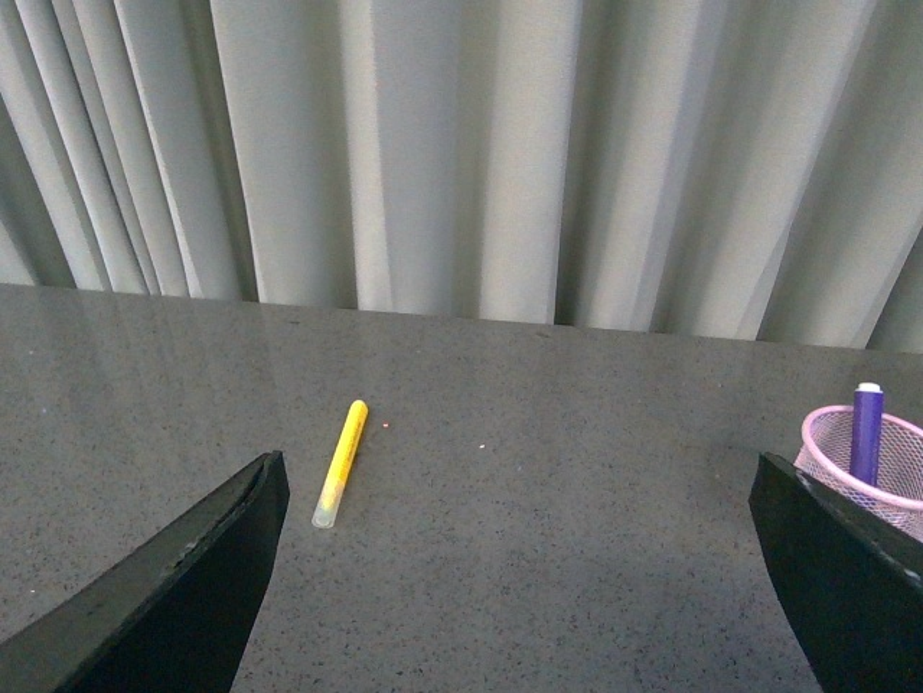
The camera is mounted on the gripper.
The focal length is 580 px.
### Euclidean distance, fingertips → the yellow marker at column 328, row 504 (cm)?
The yellow marker at column 328, row 504 is 34 centimetres away.

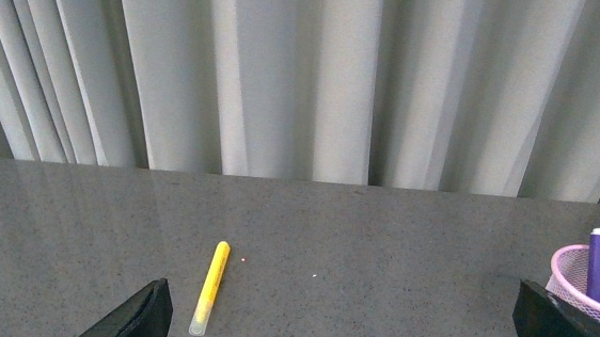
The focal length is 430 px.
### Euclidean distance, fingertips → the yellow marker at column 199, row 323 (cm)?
The yellow marker at column 199, row 323 is 33 centimetres away.

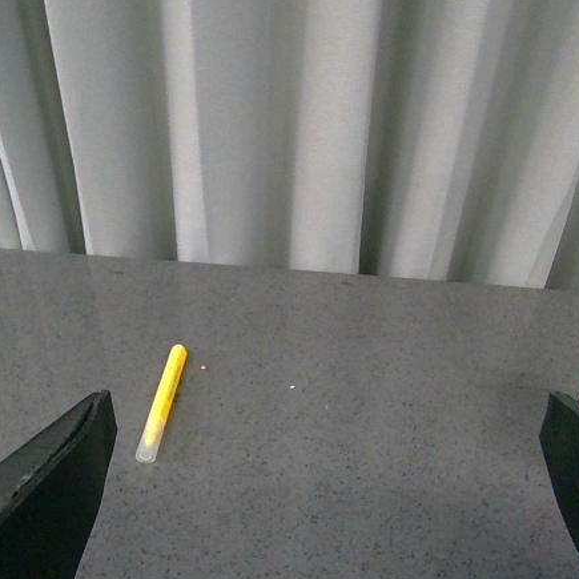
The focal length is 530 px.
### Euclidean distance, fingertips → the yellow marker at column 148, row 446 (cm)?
The yellow marker at column 148, row 446 is 34 centimetres away.

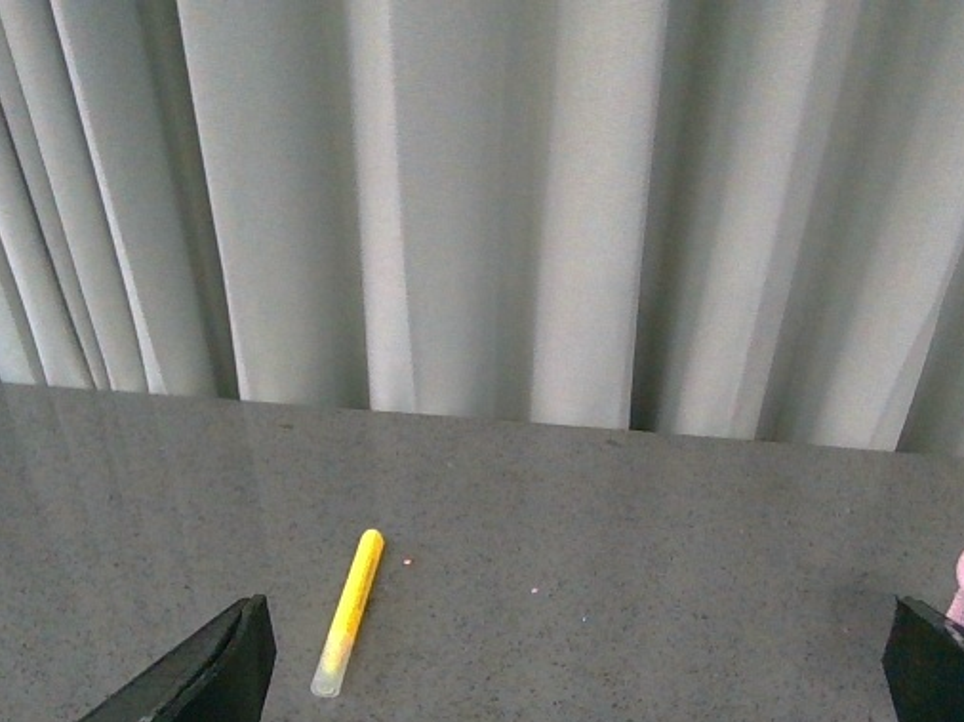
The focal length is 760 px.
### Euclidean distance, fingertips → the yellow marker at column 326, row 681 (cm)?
The yellow marker at column 326, row 681 is 34 centimetres away.

